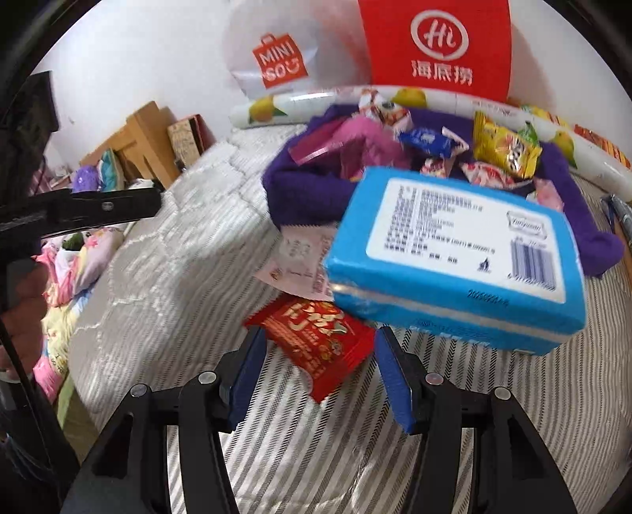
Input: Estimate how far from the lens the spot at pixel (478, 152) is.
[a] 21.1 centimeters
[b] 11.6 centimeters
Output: [a]
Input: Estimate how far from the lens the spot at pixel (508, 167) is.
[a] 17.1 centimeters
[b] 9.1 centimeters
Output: [a]
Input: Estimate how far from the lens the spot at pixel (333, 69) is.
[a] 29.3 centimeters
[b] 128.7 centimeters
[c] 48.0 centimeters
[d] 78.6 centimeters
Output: [a]
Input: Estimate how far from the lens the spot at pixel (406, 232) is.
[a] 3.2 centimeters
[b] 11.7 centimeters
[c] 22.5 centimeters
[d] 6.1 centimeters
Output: [b]
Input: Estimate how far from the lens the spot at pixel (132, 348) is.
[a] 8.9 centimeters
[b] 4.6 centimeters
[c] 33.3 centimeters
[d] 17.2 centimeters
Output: [d]
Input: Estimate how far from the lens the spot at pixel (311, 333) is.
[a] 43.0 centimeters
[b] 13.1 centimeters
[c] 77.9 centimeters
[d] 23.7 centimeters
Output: [b]
